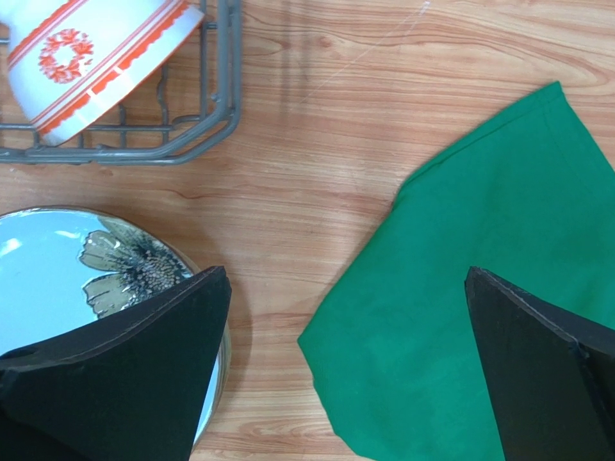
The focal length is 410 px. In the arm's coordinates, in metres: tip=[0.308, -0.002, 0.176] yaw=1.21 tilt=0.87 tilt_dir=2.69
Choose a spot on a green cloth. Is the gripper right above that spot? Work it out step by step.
Green cloth: pixel (521, 221)
Going straight down, the gripper lands at: (327, 249)
Gap right in the picture ≈ 0.138 m
Gap up in the picture ≈ 0.019 m
Picture right, in the arm's axes = (cos(yaw), sin(yaw)) = (cos(1.21), sin(1.21)) = (0.353, 0.936)
Picture up, in the arm's axes = (-sin(yaw), cos(yaw)) = (-0.936, 0.353)
Move = gap right × picture right + gap up × picture up = 0.138 × (0.353, 0.936) + 0.019 × (-0.936, 0.353) = (0.031, 0.136) m
Goal = tip + move = (0.308, -0.002) + (0.031, 0.136) = (0.339, 0.134) m
Length of the move = √(0.031² + 0.136²) = 0.139 m
Lined up (within 0.02 m)? 0.139 ≥ 0.02, so no
